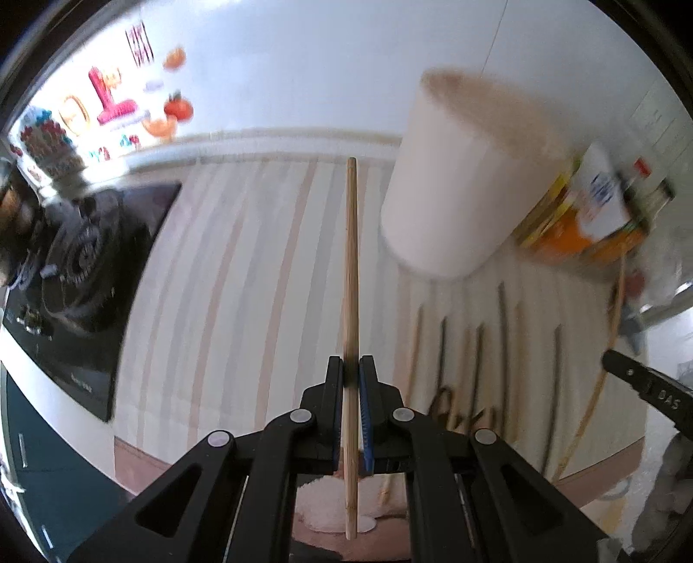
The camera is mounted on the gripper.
[INFO] camera depth of the spot at (432, 375): 269 mm
[INFO] estimated depth of the spot at (236, 100): 286 mm
[INFO] the spot at (250, 96) distance to camera: 282 mm
[INFO] the spot at (205, 329) compared to the spot at (445, 215), nearer: the spot at (445, 215)
